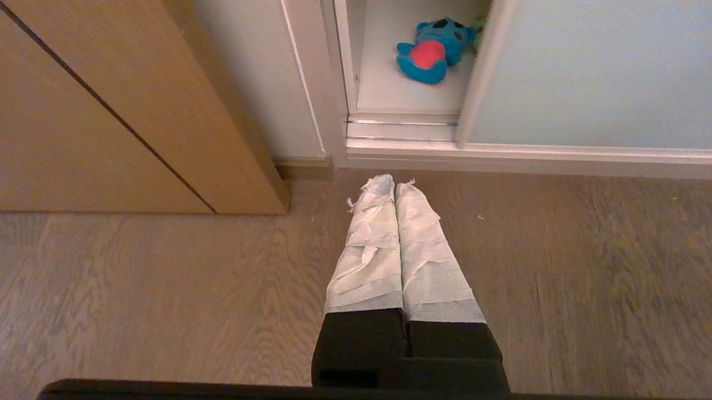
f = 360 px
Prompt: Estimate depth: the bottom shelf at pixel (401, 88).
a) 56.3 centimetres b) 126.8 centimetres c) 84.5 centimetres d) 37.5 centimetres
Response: c

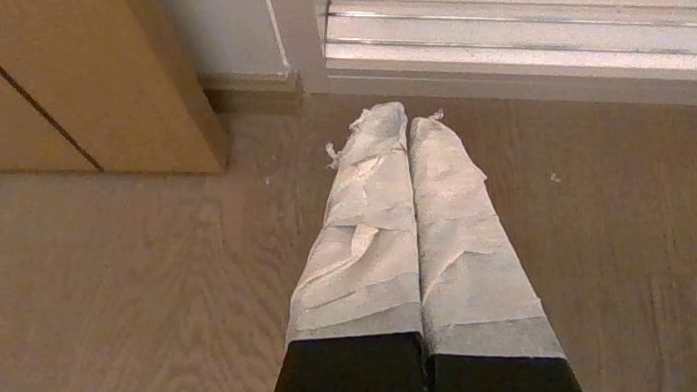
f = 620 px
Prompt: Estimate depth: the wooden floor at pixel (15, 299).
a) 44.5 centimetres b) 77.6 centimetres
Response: b

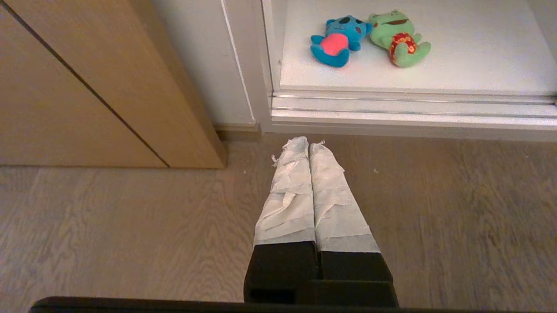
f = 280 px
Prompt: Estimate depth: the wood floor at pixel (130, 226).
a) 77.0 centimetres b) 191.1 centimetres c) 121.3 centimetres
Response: a

